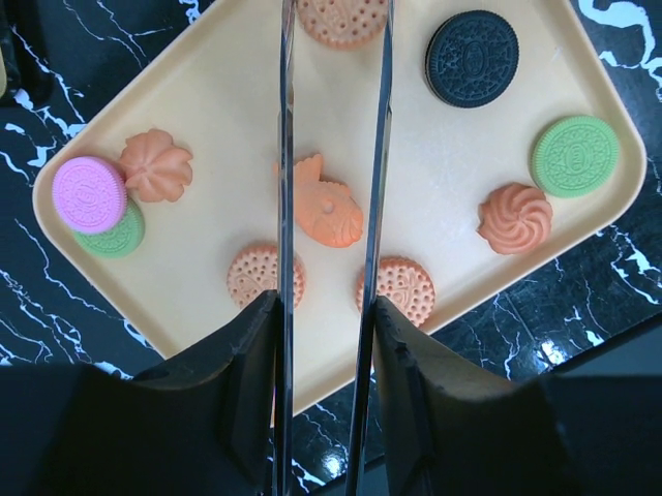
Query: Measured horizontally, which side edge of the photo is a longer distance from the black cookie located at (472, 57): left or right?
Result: left
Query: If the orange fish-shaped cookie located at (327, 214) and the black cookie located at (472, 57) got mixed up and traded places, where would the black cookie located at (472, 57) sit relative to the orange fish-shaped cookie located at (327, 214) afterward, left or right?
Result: left
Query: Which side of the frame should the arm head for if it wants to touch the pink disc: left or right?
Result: left
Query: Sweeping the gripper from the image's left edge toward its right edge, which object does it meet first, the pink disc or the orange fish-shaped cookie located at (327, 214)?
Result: the pink disc
